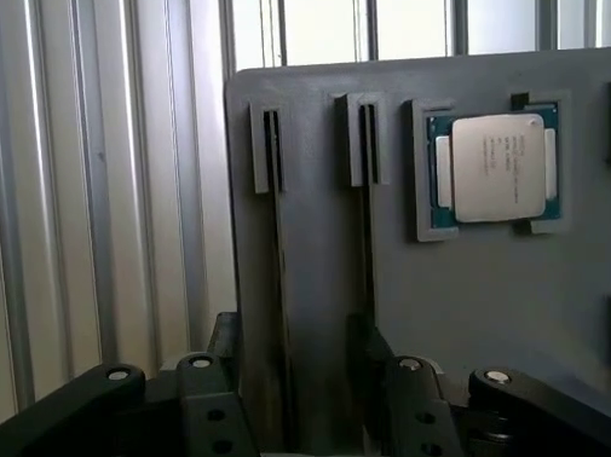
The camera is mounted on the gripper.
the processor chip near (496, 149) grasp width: 1.5 inches
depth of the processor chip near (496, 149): 7.3 inches
